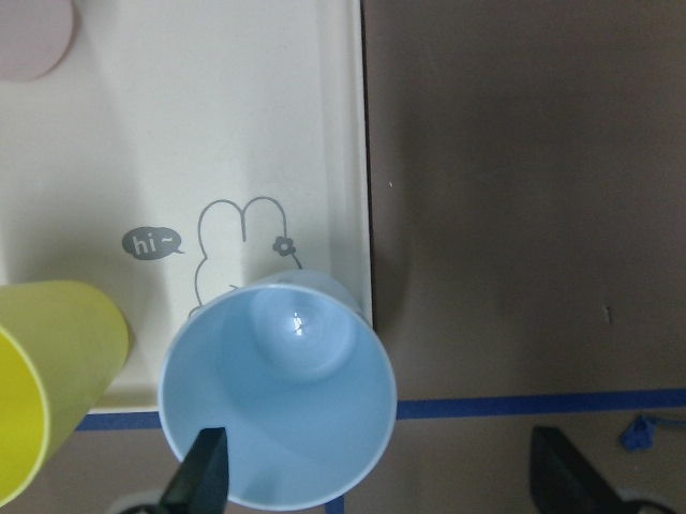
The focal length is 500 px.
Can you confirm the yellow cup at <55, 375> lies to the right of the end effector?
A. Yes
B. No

B

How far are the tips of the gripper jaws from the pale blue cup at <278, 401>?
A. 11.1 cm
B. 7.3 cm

B

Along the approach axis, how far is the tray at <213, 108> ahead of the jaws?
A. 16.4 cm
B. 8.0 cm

B

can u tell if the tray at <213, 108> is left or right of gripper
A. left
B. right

A

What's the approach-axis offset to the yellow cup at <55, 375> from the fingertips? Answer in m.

0.010 m

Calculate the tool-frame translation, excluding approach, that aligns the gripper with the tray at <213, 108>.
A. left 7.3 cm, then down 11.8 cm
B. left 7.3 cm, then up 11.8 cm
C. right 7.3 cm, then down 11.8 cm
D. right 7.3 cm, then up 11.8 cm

B

